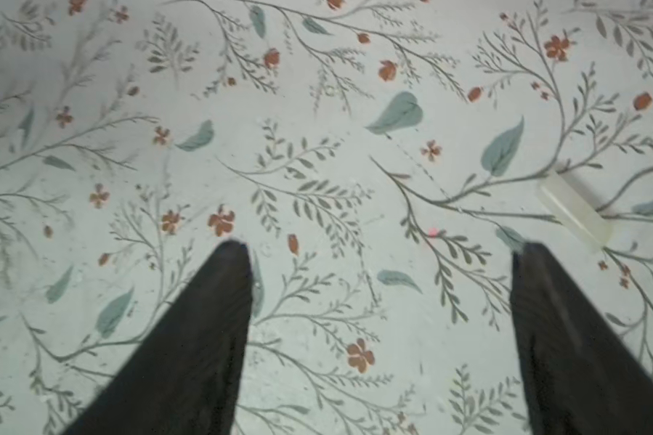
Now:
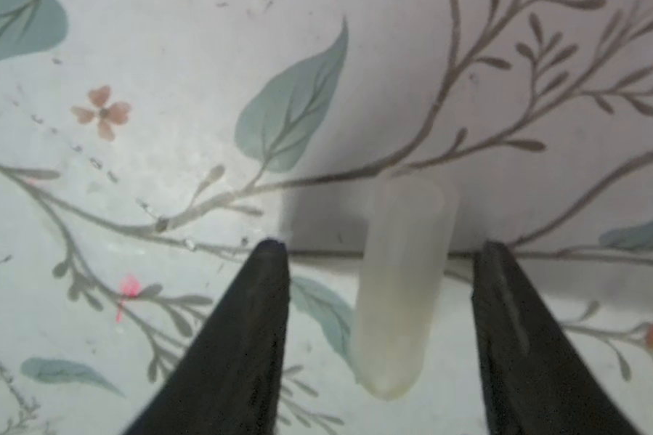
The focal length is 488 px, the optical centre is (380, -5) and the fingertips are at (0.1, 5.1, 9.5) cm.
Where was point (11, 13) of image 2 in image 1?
[403, 112]
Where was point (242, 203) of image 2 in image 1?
[482, 190]
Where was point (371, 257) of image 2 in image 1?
[536, 216]
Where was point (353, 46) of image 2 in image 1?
[526, 125]
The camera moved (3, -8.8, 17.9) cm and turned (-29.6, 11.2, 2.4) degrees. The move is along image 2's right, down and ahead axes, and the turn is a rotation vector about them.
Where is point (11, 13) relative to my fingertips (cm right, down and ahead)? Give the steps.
In image 1: (403, 112)
Lens distortion: small
Without the rotation = (403, 112) rotated by (29.6, -11.2, -2.4) degrees = (304, -146)
Parallax in x = 304 - 11 = 293 px
Pixels from centre = 304 - 380 = -76 px
Depth = (focal length · move right - pixels from centre · move ahead) / parallax = (488 · 3 - (-76) · 17.9) / 293 = (1464 - (-1360.4)) / 293 = 2824.4 / 293 = 9.6 cm
Right of the camera = (x - centre x) · depth / focal length = (11 - 380) · 9.6 / 488 = -7.3 cm
Down from the camera = (y - centre y) · depth / focal length = (13 - (-5)) · 9.6 / 488 = 0.4 cm
Offset = (right, down, depth) - fingertips = (-7.3, 0.4, 9.6) - (0.1, 5.1, 9.5) = (-7.4, -4.7, 0.1) cm
Would closing now pinch that exact spot? no
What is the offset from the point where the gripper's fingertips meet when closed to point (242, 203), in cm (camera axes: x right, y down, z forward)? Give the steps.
In image 1: (482, 190)
Lens distortion: small
Without the rotation = (482, 190) rotated by (29.6, -11.2, -2.4) degrees = (382, -76)
Parallax in y = -76 - 203 = -279 px
Pixels from centre = -76 - (-5) = -71 px
Depth = (focal length · move down - pixels from centre · move ahead) / parallax = (488 · (-8.8) - (-71) · 17.9) / (-279) = (-4294.4 - (-1270.9)) / (-279) = -3023.5 / (-279) = 10.8 cm
Right of the camera ≈ -3.1 cm
Down from the camera ≈ 4.3 cm
Offset = (right, down, depth) - fingertips = (-3.1, 4.3, 10.8) - (0.1, 5.1, 9.5) = (-3.2, -0.8, 1.3) cm
Would closing now pinch that exact spot? maybe
